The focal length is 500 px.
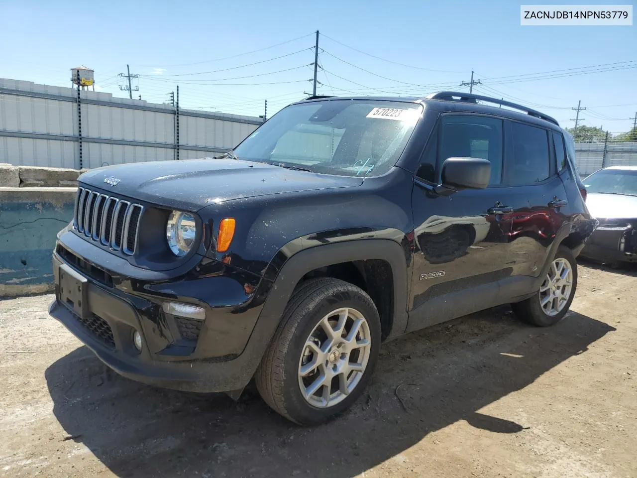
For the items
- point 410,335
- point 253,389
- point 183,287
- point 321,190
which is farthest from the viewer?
point 410,335

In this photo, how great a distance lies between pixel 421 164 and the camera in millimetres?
3312

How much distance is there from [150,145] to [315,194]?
45.5 ft

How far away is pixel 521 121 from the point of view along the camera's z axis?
438 centimetres

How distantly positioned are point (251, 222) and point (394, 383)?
5.81ft

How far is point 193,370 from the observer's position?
2.42 m

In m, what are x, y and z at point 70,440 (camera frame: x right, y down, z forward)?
(-1.32, 1.08, 2.66)

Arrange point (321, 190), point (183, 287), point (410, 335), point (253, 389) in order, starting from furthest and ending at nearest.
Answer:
1. point (410, 335)
2. point (253, 389)
3. point (321, 190)
4. point (183, 287)

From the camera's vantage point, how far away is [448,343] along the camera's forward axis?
4383 mm

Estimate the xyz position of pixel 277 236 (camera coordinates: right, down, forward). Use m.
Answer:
(-0.20, -0.01, 2.49)

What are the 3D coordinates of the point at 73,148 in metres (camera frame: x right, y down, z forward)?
(-6.87, -2.54, 13.96)

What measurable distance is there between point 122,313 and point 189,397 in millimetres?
949

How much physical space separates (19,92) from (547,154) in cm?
1280

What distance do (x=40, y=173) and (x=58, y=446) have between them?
21.6ft

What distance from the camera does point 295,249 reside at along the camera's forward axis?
2.54m

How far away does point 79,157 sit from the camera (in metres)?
14.0

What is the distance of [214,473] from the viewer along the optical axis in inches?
96.6

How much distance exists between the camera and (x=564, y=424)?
314 cm

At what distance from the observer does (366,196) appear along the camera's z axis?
294 cm

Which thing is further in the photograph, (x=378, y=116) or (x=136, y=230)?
(x=378, y=116)

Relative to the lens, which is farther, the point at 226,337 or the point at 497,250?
the point at 497,250

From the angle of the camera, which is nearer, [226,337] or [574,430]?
[226,337]

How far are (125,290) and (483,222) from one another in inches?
99.0
